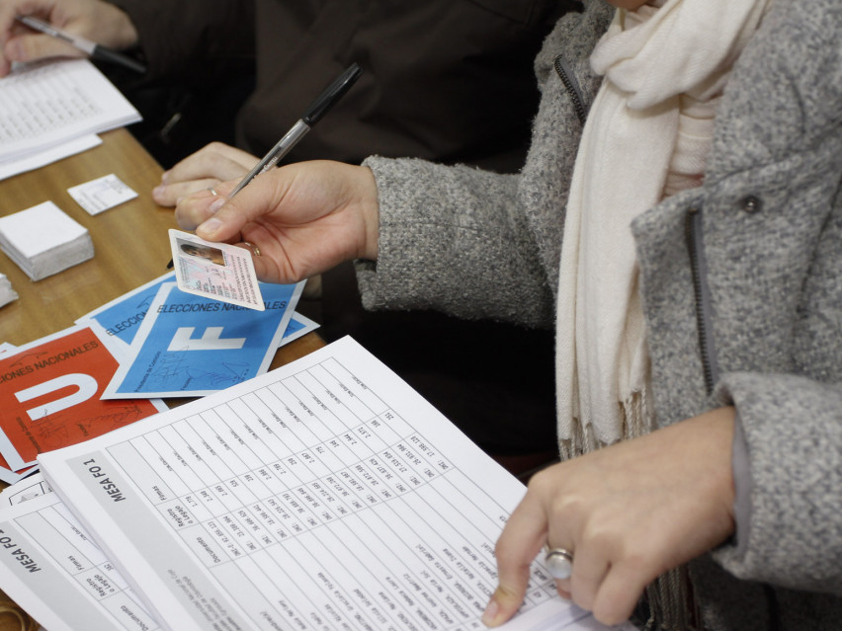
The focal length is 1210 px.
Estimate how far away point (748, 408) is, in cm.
79.0
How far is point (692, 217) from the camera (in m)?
0.886
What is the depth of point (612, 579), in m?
0.776
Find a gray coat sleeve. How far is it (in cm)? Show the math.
Pixel: (454, 246)
Edges: (365, 163), (551, 307)
Span in the image = sqrt((551 - 365)^2 + (307 - 163)^2) = 235 px
Physical span ≈ 21.8 cm
Distance = focal length * physical span / span in the image = 1210 * 21.8 / 235 = 112.2 cm
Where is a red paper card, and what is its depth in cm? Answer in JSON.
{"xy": [48, 395], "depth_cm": 102.8}
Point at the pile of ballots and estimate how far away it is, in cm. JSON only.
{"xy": [99, 373], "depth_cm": 104.4}
